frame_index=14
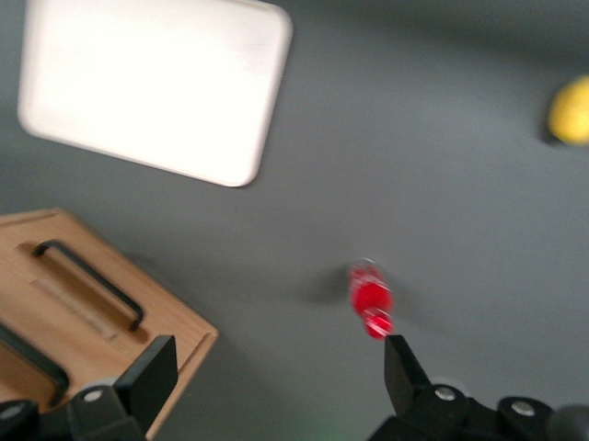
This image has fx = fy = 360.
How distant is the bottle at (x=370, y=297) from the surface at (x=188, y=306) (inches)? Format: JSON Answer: {"answer_in": 12.9}
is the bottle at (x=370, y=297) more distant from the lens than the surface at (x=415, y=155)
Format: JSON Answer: {"answer": false}
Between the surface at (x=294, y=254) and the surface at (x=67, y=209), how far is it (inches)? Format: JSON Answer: {"answer_in": 15.4}
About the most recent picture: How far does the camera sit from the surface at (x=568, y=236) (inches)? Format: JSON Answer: {"answer_in": 21.5}
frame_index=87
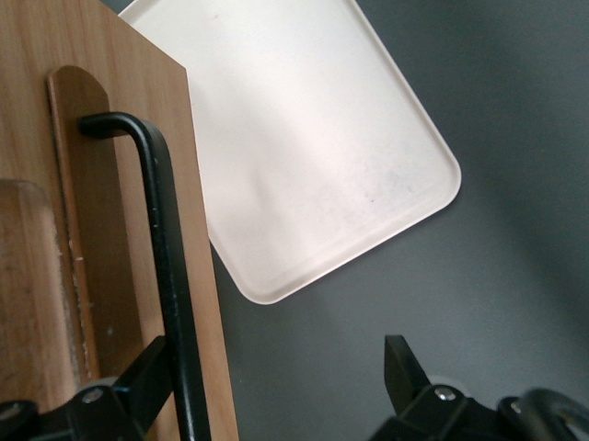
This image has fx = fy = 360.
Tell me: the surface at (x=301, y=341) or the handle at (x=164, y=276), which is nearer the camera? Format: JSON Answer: {"answer": "handle at (x=164, y=276)"}
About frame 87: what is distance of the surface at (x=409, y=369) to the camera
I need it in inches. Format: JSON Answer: {"answer_in": 4.4}
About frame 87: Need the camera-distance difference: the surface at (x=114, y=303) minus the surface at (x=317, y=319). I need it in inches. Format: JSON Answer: {"answer_in": -10.0}
